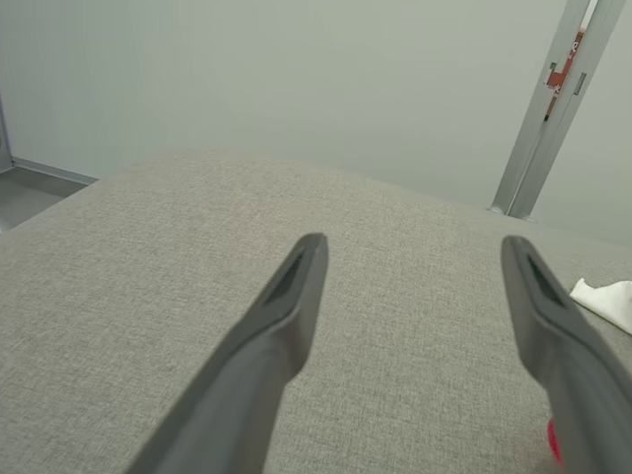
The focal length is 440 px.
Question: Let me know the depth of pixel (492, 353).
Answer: 26.4 cm.

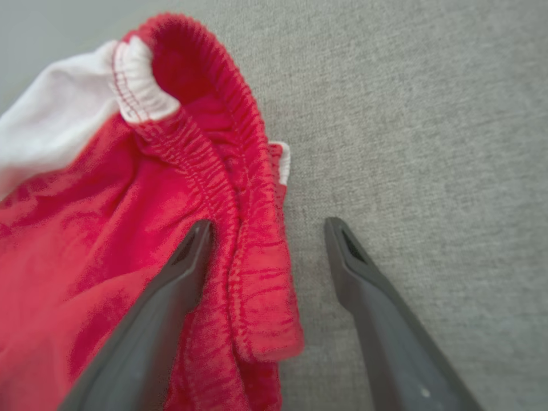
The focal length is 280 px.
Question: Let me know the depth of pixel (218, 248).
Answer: 9.7 cm.

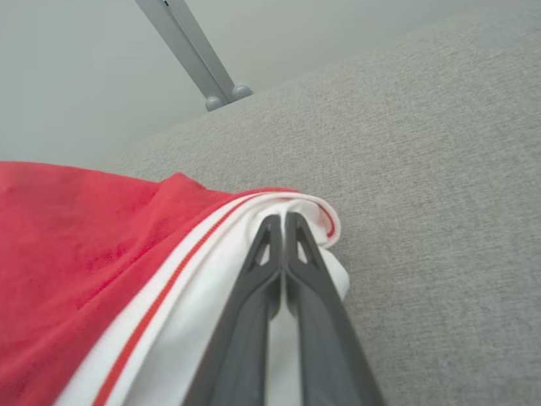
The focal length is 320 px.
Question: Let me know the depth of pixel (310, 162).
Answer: 23.1 cm.

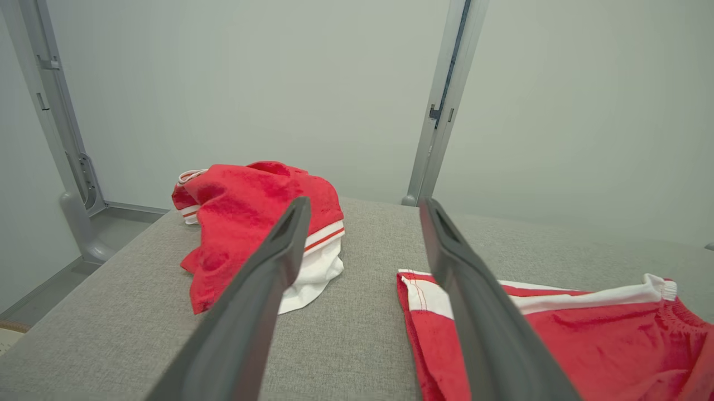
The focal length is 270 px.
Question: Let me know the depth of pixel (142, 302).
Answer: 25.8 cm.

